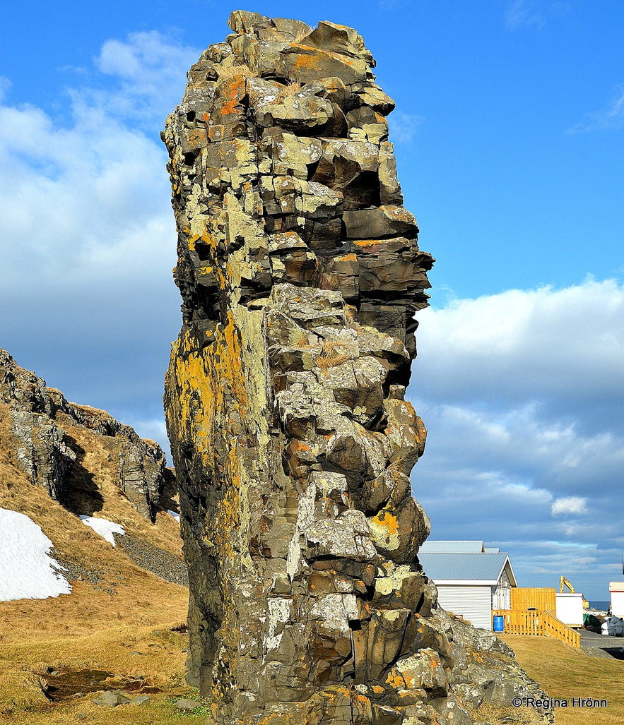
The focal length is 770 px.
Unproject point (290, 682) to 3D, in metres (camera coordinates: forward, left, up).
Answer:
(15.42, 0.44, -6.45)

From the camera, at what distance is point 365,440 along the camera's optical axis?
17.2 meters

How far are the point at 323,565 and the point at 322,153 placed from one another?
11.5 meters

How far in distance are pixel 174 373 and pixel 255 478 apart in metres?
7.95

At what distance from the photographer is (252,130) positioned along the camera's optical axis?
2258 cm

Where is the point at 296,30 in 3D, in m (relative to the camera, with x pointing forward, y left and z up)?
(25.59, 0.52, 11.13)

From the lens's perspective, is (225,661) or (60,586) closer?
(225,661)

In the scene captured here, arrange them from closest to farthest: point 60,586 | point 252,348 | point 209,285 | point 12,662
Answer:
point 252,348 < point 209,285 < point 12,662 < point 60,586

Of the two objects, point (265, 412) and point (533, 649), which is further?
point (533, 649)

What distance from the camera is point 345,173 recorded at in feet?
70.0

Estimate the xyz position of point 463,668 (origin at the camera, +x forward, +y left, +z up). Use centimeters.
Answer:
(2261, -447, -906)

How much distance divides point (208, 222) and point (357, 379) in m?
8.08

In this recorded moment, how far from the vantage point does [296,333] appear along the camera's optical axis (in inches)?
723

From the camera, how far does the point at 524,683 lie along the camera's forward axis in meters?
23.1

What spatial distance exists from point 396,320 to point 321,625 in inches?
365

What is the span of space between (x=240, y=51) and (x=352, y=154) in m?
6.63

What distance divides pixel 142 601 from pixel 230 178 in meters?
44.7

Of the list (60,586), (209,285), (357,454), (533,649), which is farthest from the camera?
(60,586)

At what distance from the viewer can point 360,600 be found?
51.3ft

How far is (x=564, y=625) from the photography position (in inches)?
2034

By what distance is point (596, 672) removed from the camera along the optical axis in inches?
1578

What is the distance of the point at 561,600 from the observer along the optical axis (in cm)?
7481

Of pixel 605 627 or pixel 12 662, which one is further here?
pixel 605 627
